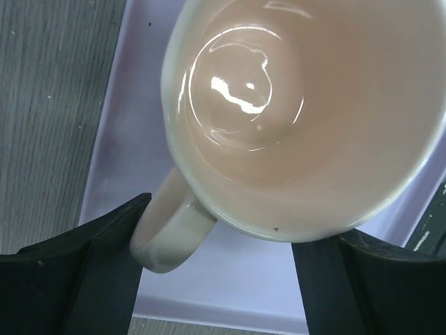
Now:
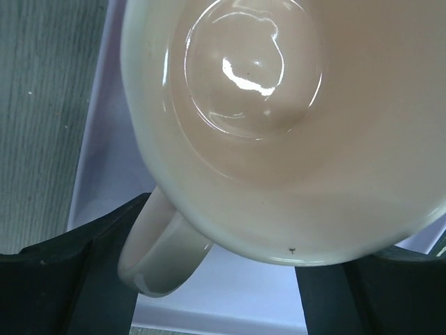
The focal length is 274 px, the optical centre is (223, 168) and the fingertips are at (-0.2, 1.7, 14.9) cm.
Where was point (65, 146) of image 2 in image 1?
[79, 144]
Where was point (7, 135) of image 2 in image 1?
[26, 135]
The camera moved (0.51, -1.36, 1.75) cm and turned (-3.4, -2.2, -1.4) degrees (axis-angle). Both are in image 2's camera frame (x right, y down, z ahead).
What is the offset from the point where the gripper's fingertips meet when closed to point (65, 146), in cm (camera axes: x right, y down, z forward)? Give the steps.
Same point in image 1: (79, 144)
Lens distortion: small
With the camera's turn undone = (79, 144) rotated by (3.4, 2.2, 1.4) degrees = (92, 125)
Shift in x = 92 - 65 = 27 px
Pixels from centre = 92 - 223 = -131 px
Depth = (focal length * move right - pixels from centre * move ahead) / shift = (274 * 0.51 - (-131) * 1.75) / 27 = (139.74 - (-229.25)) / 27 = 368.99 / 27 = 13.7 cm
Right of the camera = (x - centre x) * depth / focal length = (65 - 223) * 13.7 / 274 = -7.9 cm
Down from the camera = (y - centre y) * depth / focal length = (146 - 168) * 13.7 / 274 = -1.1 cm
Offset = (right, down, depth) - fingertips = (-7.9, -1.1, 13.7) - (-0.2, 1.7, 14.9) = (-7.7, -2.8, -1.2) cm
Is that point where the fingertips would close? no
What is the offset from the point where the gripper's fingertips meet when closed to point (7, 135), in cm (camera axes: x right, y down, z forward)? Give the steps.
Same point in image 1: (26, 135)
Lens distortion: small
With the camera's turn undone = (26, 135) rotated by (3.4, 2.2, 1.4) degrees = (41, 115)
Shift in x = 41 - 7 = 34 px
Pixels from centre = 41 - 223 = -182 px
Depth = (focal length * move right - pixels from centre * move ahead) / shift = (274 * 0.51 - (-182) * 1.75) / 34 = (139.74 - (-318.5)) / 34 = 458.24 / 34 = 13.5 cm
Right of the camera ~ -10.8 cm
Down from the camera ~ -1.6 cm
Offset = (right, down, depth) - fingertips = (-10.8, -1.6, 13.5) - (-0.2, 1.7, 14.9) = (-10.6, -3.3, -1.4) cm
Is that point where the fingertips would close? no
